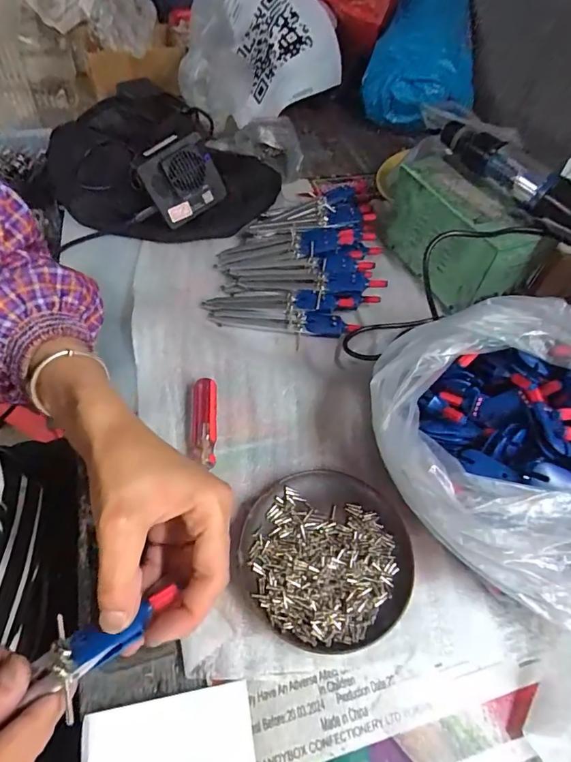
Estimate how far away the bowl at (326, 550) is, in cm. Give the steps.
Endpoints: (326, 469), (326, 654)
True size ~ 12.9 cm
Size in the image = 654 - 469 = 185 px
Focal length ~ 440 px
Depth = focal length * true size / size in the image = 440 * 12.9 / 185 = 30.7 cm
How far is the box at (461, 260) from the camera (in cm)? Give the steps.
Endpoints: (399, 166), (521, 281)
True size ~ 18.4 cm
Size in the image = sqrt((521 - 399)**2 + (281 - 166)**2) = 168 px
Depth = focal length * true size / size in the image = 440 * 18.4 / 168 = 48.2 cm
